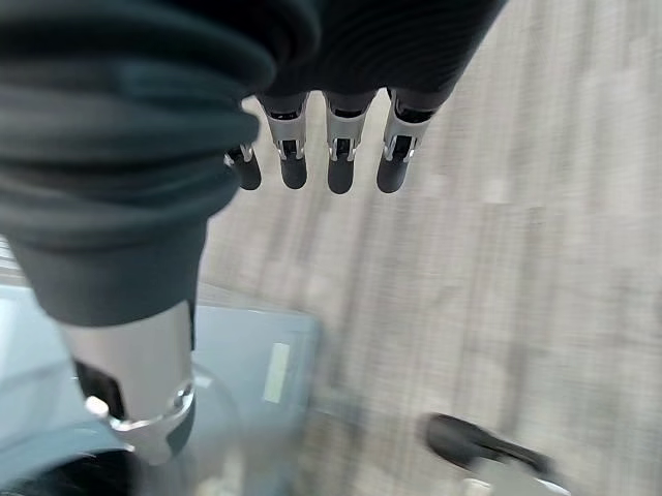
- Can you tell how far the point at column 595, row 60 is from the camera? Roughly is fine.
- 56 centimeters.
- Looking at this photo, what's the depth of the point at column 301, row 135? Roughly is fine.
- 15 centimeters.
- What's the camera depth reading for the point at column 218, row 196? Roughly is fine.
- 7 centimeters.
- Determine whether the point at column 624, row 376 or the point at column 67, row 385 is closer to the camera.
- The point at column 67, row 385.
